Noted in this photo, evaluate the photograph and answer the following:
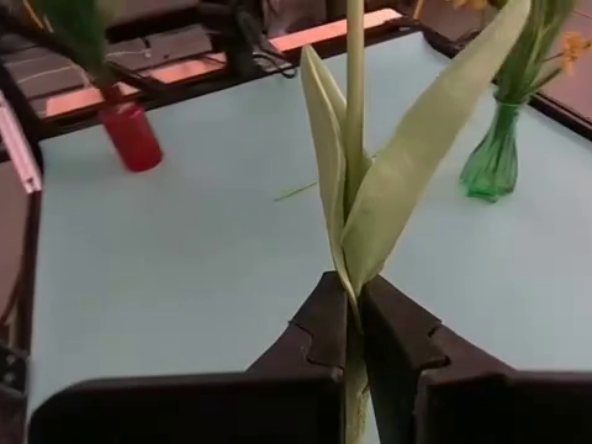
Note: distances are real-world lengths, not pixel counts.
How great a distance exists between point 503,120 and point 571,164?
0.540 feet

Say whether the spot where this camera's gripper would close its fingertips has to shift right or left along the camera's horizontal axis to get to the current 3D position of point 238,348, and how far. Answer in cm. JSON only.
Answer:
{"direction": "left", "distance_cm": 7.4}

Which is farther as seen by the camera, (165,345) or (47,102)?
(47,102)

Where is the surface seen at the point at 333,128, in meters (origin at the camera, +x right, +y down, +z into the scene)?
(0.010, -0.024, 0.105)

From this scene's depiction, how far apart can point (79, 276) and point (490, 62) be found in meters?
0.50

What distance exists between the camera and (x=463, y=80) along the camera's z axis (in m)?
0.10

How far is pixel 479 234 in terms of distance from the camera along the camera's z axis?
17.77 inches

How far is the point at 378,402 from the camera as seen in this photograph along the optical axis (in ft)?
0.27

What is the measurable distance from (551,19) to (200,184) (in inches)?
17.61

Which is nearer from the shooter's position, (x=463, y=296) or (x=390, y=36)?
(x=463, y=296)

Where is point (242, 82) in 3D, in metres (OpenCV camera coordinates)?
(-0.098, -0.260, 0.753)

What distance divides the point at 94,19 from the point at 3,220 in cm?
31.1

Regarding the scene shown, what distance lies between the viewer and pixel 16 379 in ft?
1.27

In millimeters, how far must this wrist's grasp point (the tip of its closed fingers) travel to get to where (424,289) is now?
333

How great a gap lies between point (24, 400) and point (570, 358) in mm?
504

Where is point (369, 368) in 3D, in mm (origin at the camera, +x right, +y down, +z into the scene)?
(17, 33, 90)

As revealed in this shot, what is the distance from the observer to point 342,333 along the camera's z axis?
70 mm

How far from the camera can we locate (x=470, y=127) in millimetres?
581

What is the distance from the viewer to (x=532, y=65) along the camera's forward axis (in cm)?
36.4

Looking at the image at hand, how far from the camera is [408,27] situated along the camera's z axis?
2.687ft

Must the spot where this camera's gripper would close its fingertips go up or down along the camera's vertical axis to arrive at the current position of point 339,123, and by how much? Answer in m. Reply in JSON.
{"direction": "up", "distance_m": 0.045}

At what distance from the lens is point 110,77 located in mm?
527

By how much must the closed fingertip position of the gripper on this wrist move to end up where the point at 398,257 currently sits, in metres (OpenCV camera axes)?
(0.098, 0.021, 0.338)

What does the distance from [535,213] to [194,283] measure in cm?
40.9

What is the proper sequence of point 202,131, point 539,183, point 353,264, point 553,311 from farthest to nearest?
point 202,131
point 539,183
point 553,311
point 353,264

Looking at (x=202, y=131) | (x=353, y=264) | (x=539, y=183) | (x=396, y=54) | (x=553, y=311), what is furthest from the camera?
(x=396, y=54)

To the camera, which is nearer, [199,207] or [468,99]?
[468,99]
